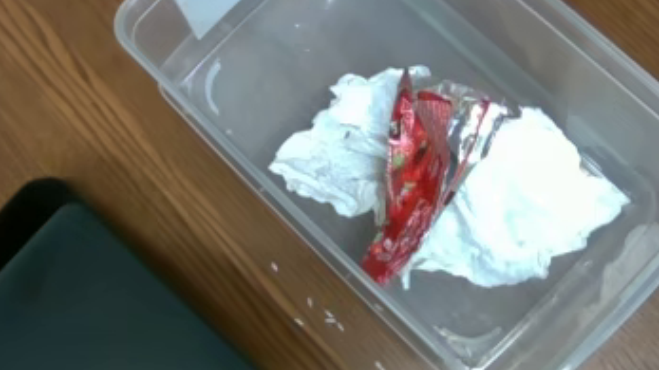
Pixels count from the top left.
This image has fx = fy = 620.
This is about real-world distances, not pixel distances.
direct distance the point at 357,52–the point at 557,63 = 0.140 m.
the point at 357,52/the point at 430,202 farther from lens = The point at 357,52.
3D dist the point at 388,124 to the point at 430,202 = 0.073 m.
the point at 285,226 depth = 0.433 m.
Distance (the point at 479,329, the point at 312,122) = 0.182 m.
